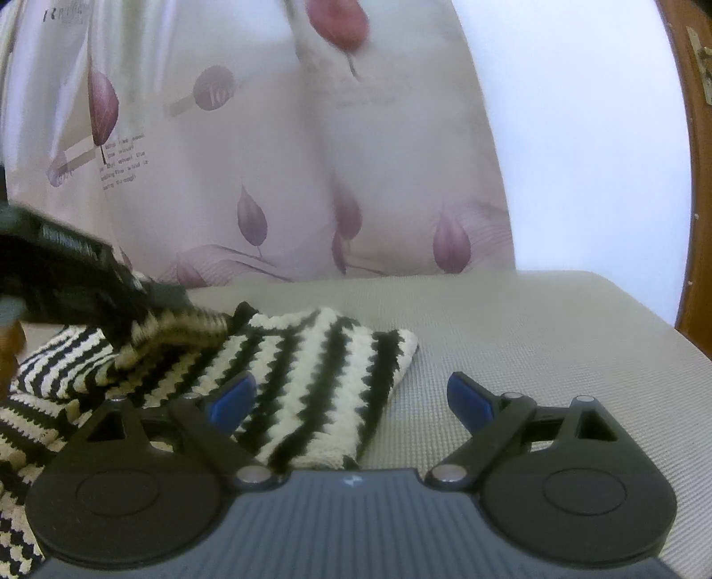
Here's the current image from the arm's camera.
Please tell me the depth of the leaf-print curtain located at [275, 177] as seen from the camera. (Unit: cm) About 45.4 cm
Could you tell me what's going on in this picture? A black gripper with blue-padded fingertips faces a table holding a black-and-white striped knit, with a patterned curtain and a white wall behind it.
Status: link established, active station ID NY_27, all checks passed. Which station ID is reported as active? NY_27
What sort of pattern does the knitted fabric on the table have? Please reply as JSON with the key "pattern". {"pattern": "black and white stripes"}
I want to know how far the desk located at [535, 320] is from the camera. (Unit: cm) About 31.0 cm
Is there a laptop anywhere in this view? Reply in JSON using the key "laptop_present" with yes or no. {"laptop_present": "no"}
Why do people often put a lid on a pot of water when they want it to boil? The lid traps heat, so the water boils sooner.
